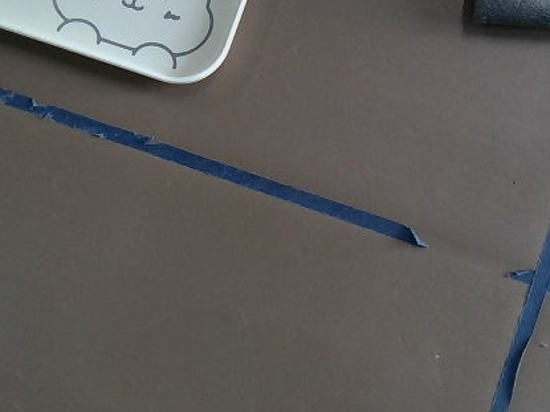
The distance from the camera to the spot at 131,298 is 15.6 in.
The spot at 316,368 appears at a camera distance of 14.9 in.
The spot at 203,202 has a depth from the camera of 15.6 in.
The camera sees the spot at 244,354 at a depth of 15.2 in.
